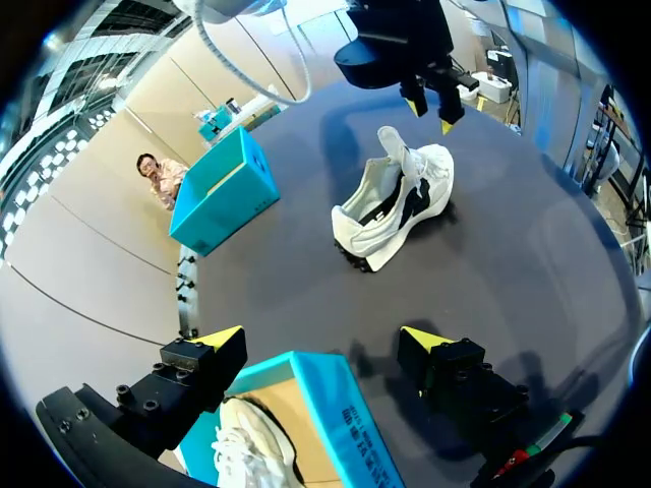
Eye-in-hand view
deeper of the spot at column 288, row 98 and the spot at column 451, row 380: The spot at column 288, row 98.
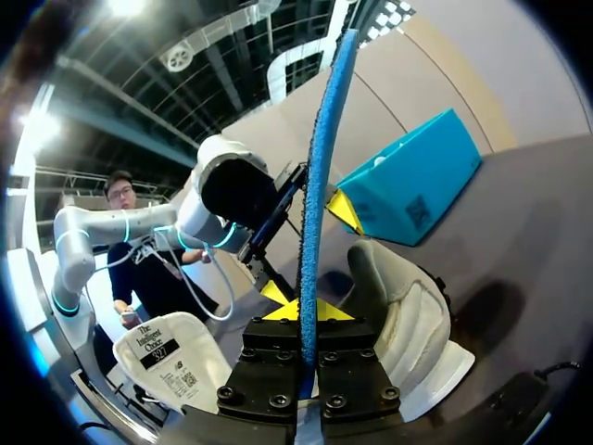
deeper of the spot at column 214, row 355 and the spot at column 152, row 226: The spot at column 152, row 226.
